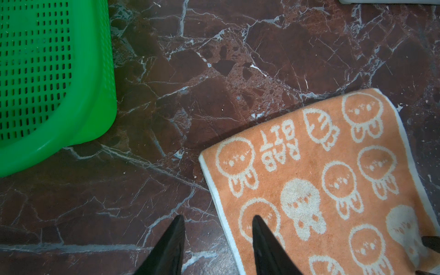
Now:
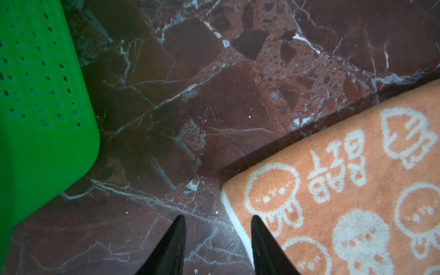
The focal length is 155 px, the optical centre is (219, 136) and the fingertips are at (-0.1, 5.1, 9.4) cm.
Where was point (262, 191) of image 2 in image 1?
[228, 156]
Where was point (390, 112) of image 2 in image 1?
[308, 110]
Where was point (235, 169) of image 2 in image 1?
[211, 143]
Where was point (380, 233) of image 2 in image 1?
[314, 196]
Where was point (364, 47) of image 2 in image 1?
[293, 75]
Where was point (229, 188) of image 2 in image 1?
[205, 152]
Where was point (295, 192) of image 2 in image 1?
[252, 162]
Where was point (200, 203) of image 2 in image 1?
[183, 169]
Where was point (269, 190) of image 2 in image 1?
[233, 155]
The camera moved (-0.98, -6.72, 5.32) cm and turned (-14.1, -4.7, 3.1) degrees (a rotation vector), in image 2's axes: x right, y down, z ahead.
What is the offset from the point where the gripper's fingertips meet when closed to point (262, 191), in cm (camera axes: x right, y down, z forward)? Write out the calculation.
Same point in image 1: (228, 156)
Lens distortion: small
Without the rotation = (228, 156) rotated by (14.1, 4.7, -3.1) degrees = (241, 117)
Shift in y = 117 - 191 = -74 px
Pixels from centre = 117 - 136 = -19 px
Depth = (focal length × move down - pixels from centre × move ahead) / shift = (155 × (-6.72) - (-19) × 5.32) / (-74) = (-1041.6 - (-101.08)) / (-74) = -940.52 / (-74) = 12.7 cm
Right of the camera ≈ 3.5 cm
Down from the camera ≈ 4.2 cm
From the fingertips = (right, down, depth) - fingertips = (3.5, 4.2, 12.7) - (-0.1, 5.1, 9.4) = (3.6, -0.9, 3.3) cm
Between the fingers? no
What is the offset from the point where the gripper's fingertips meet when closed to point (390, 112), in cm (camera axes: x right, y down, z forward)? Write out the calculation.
Same point in image 1: (308, 110)
Lens distortion: small
Without the rotation = (308, 110) rotated by (14.1, 4.7, -3.1) degrees = (331, 59)
Shift in x = 331 - 390 = -59 px
Pixels from centre = 331 - 219 = 112 px
Depth = (focal length × move right - pixels from centre × move ahead) / shift = (155 × (-0.98) - 112 × 5.32) / (-59) = (-151.9 - 595.84) / (-59) = -747.74 / (-59) = 12.7 cm
Right of the camera ≈ 14.1 cm
Down from the camera ≈ -1.8 cm
From the fingertips = (right, down, depth) - fingertips = (14.1, -1.8, 12.7) - (-0.1, 5.1, 9.4) = (14.2, -6.9, 3.3) cm
Between the fingers? no
